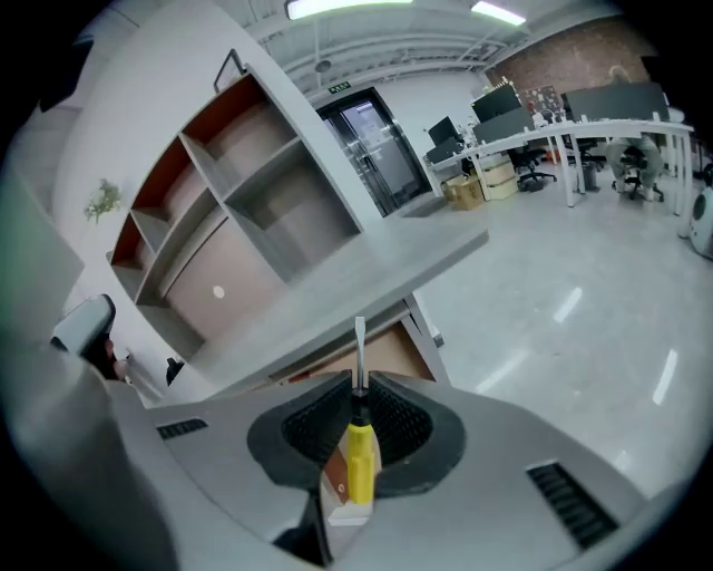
Question: Let me know the depth of the surface at (x=272, y=230). Give it in centimeters. Reply in plain English.
Answer: The surface at (x=272, y=230) sits 49.1 centimeters from the camera.

Question: Camera-to-surface at (x=482, y=298) range, in centimeters? Reply in plain English.
Answer: The surface at (x=482, y=298) has a depth from the camera of 91.4 centimeters.

Question: Could you estimate how far the surface at (x=487, y=268) is from the camera, in centimeters? Reply in plain English.
Answer: The distance from the camera to the surface at (x=487, y=268) is 107.8 centimeters.

Question: Based on this photo, what's the distance between the surface at (x=505, y=251) and the surface at (x=350, y=147), in centimeters? Reply in plain English.
Answer: Between the surface at (x=505, y=251) and the surface at (x=350, y=147), the distance is 306.6 centimeters.

Question: distance the surface at (x=272, y=230) and the surface at (x=245, y=233)
Give it in centimeters. Reply in plain English.
Answer: distance from the surface at (x=272, y=230) to the surface at (x=245, y=233) is roughly 12.9 centimeters

Question: What distance separates the surface at (x=505, y=251) from the camera, in centimeters? Reply in plain English.
Answer: The distance from the camera to the surface at (x=505, y=251) comes out to 109.1 centimeters.

Question: How far apart, point to point, are the surface at (x=458, y=369) and the surface at (x=482, y=298), in centimeters? Reply in plain English.
Answer: The distance from the surface at (x=458, y=369) to the surface at (x=482, y=298) is 49.2 centimeters.

Question: Checking: how far is the surface at (x=458, y=369) from my camera right now, in centimeters? Reply in plain English.
Answer: In camera coordinates, the surface at (x=458, y=369) has a depth of 68.9 centimeters.

